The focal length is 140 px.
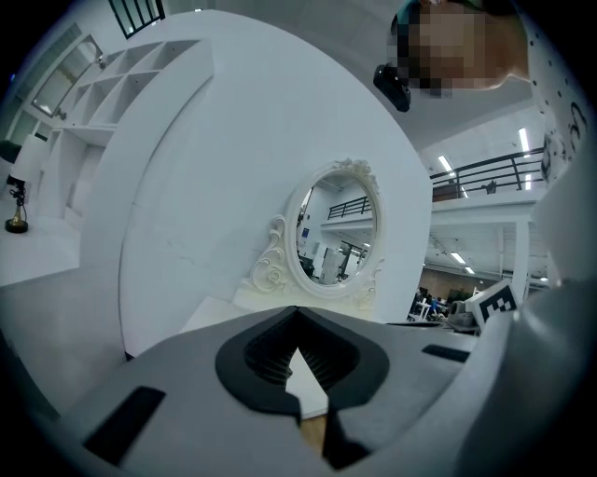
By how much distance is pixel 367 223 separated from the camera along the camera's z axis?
2.375ft

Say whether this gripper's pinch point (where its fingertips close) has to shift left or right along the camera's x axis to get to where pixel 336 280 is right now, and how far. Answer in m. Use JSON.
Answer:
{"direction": "right", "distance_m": 0.184}

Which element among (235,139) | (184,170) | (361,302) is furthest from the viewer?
(361,302)

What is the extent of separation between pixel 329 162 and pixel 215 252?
2.110 ft

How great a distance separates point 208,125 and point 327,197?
0.681m

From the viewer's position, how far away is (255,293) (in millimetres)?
529

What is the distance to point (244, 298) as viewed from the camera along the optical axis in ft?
1.518

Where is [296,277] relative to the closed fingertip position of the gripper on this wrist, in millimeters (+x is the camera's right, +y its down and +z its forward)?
(-13, 106, 463)

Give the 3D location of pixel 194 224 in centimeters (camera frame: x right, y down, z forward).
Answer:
(-42.8, -6.2, 51.0)

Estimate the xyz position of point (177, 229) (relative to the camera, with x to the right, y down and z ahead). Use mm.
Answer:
(-506, -40, 491)

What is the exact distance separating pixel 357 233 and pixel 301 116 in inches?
27.12

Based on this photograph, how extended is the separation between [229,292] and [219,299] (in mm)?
56

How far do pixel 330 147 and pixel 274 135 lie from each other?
0.289 meters

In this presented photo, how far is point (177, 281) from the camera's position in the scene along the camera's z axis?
19.40 inches

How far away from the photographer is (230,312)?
0.414 metres

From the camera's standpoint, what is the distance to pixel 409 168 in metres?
0.834

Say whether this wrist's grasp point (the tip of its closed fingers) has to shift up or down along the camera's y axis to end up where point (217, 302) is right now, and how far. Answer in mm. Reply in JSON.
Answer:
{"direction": "down", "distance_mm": 211}

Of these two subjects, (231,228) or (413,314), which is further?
(413,314)

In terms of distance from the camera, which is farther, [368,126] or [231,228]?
[368,126]

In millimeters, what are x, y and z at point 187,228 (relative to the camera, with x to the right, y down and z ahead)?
(-458, -43, 503)

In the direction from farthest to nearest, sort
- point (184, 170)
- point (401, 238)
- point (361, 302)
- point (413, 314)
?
point (413, 314), point (401, 238), point (361, 302), point (184, 170)

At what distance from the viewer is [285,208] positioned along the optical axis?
584mm

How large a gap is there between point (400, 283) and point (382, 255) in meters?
0.330

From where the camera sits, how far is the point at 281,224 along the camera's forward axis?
0.550m

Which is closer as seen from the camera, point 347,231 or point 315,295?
point 315,295

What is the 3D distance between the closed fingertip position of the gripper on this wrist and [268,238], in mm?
496

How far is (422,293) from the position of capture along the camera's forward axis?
184.95 inches
